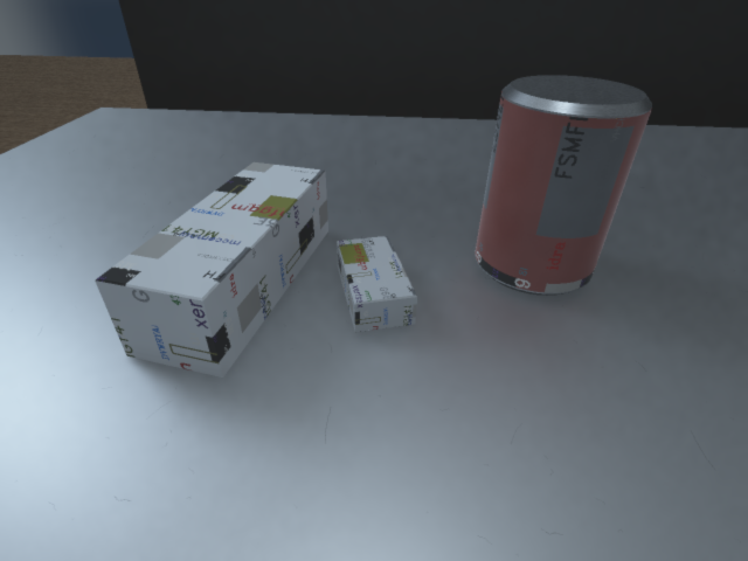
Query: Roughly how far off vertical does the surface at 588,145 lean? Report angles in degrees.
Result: 0
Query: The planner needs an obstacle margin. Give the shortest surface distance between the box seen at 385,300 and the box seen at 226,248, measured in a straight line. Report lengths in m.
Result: 0.02
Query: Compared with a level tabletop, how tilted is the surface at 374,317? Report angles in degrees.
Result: 90
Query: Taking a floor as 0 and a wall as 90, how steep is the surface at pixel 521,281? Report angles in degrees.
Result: 90
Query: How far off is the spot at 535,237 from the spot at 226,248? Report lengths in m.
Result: 0.16
